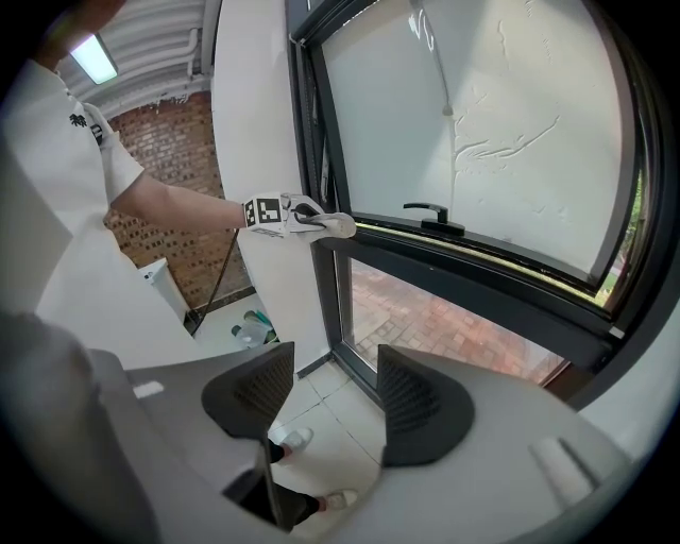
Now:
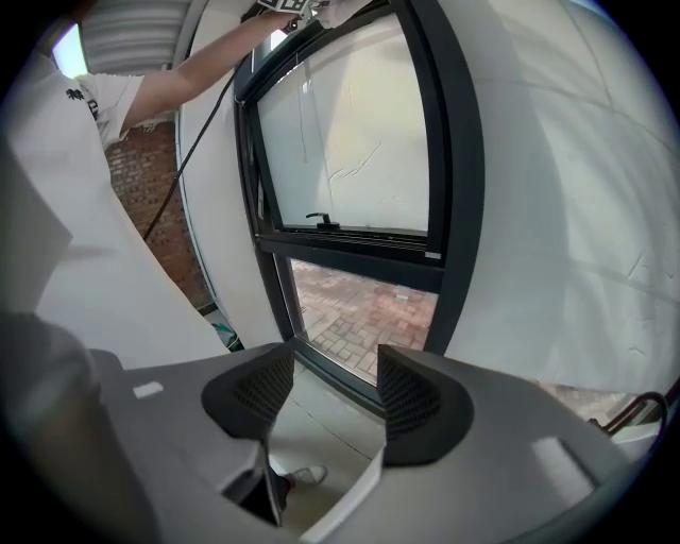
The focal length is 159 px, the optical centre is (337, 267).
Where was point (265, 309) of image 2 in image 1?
[314, 313]
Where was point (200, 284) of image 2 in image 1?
[239, 266]
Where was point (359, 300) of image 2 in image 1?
[411, 301]
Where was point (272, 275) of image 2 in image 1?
[328, 273]
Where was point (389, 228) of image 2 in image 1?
[539, 254]
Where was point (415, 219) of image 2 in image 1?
[581, 252]
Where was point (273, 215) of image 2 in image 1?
[339, 195]
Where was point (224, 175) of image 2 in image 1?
[274, 137]
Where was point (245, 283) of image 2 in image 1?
[295, 282]
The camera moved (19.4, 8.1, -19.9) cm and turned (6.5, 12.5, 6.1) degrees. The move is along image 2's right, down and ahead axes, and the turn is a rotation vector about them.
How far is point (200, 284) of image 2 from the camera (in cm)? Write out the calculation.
Same point in image 1: (239, 266)
Lens distortion: too large to triangulate
Depth ~ 149.2 cm
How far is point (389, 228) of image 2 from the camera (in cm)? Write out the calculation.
Same point in image 1: (539, 254)
Lens distortion: too large to triangulate
Depth ~ 47.9 cm
